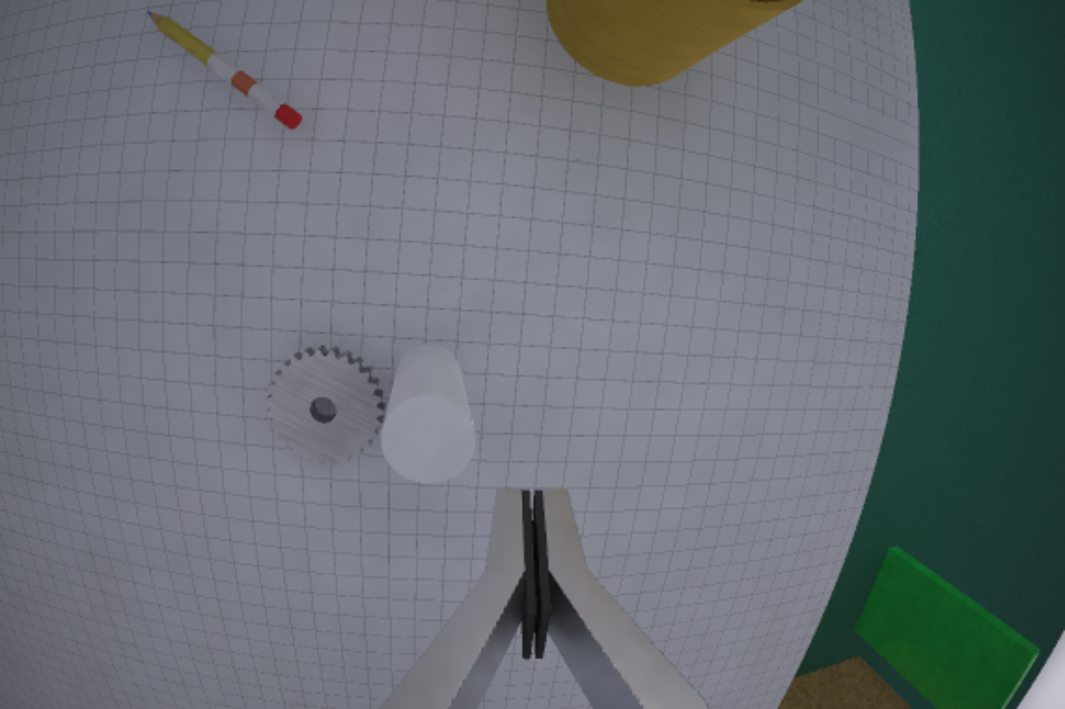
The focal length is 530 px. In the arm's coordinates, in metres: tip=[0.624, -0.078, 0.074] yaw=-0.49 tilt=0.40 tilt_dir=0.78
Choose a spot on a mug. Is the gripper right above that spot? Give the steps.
Mug: pixel (659, 4)
Spot straight below the gripper: (473, 362)
Gap right in the picture: about 0.058 m
Gap up in the picture: about 0.149 m
Picture right, in the arm's axes = (cos(yaw), sin(yaw)) = (cos(-0.49), sin(-0.49)) = (0.882, -0.471)
Picture up, in the arm's axes = (-sin(yaw), cos(yaw)) = (0.471, 0.882)
Move = gap right * picture right + gap up * picture up = 0.058 * (0.882, -0.471) + 0.149 * (0.471, 0.882) = (0.121, 0.104) m
New position = tip + move = (0.624, -0.078) + (0.121, 0.104) = (0.745, 0.026) m
Length of the move = sqrt(0.121^2 + 0.104^2) = 0.160 m
Lined up (within 0.02 m)? 0.160 >= 0.02, so no
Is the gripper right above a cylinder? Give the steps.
Cylinder: pixel (428, 418)
Spot straight below the gripper: (473, 362)
Gap right in the picture: about -0.022 m
Gap up in the picture: about 0.002 m
Picture right, in the arm's axes = (cos(yaw), sin(yaw)) = (cos(-0.49), sin(-0.49)) = (0.882, -0.471)
Picture up, in the arm's axes = (-sin(yaw), cos(yaw)) = (0.471, 0.882)
Move = gap right * picture right + gap up * picture up = -0.022 * (0.882, -0.471) + 0.002 * (0.471, 0.882) = (-0.018, 0.012) m
New position = tip + move = (0.624, -0.078) + (-0.018, 0.012) = (0.606, -0.066) m
Length of the move = sqrt((-0.018)^2 + 0.012^2) = 0.022 m
Lined up (within 0.02 m)? 0.022 >= 0.02, so no
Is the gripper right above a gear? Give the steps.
Gear: pixel (316, 426)
Spot straight below the gripper: (473, 362)
Gap right in the picture: about -0.079 m
Gap up in the picture: about -0.028 m
Picture right, in the arm's axes = (cos(yaw), sin(yaw)) = (cos(-0.49), sin(-0.49)) = (0.882, -0.471)
Picture up, in the arm's axes = (-sin(yaw), cos(yaw)) = (0.471, 0.882)
Move = gap right * picture right + gap up * picture up = -0.079 * (0.882, -0.471) + (-0.028) * (0.471, 0.882) = (-0.083, 0.013) m
New position = tip + move = (0.624, -0.078) + (-0.083, 0.013) = (0.541, -0.065) m
Length of the move = sqrt((-0.083)^2 + 0.013^2) = 0.084 m
Lined up (within 0.02 m)? 0.084 >= 0.02, so no
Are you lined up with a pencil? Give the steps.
Pencil: pixel (228, 71)
Spot straight below the gripper: (473, 362)
Gap right in the picture: about -0.123 m
Gap up in the picture: about 0.148 m
Picture right, in the arm's axes = (cos(yaw), sin(yaw)) = (cos(-0.49), sin(-0.49)) = (0.882, -0.471)
Picture up, in the arm's axes = (-sin(yaw), cos(yaw)) = (0.471, 0.882)
Move = gap right * picture right + gap up * picture up = -0.123 * (0.882, -0.471) + 0.148 * (0.471, 0.882) = (-0.039, 0.188) m
New position = tip + move = (0.624, -0.078) + (-0.039, 0.188) = (0.585, 0.110) m
Length of the move = sqrt((-0.039)^2 + 0.188^2) = 0.192 m
Lined up (within 0.02 m)? 0.192 >= 0.02, so no
